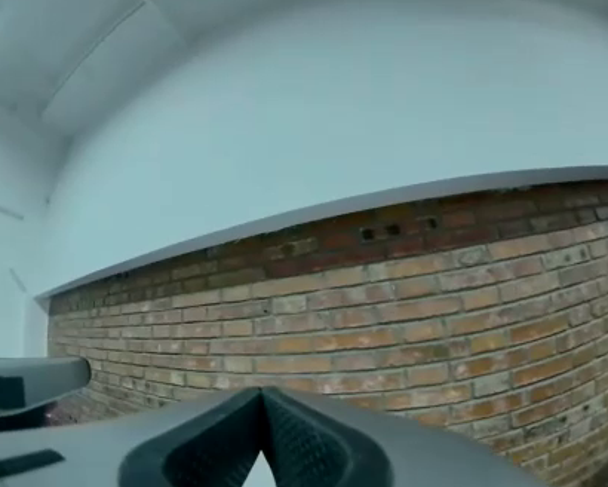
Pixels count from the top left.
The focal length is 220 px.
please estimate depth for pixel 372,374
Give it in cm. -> Around 54.0 centimetres.
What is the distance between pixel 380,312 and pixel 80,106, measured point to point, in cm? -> Around 274.5 centimetres.
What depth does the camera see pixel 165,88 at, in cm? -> Around 109.0 centimetres.
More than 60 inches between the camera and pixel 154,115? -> No.
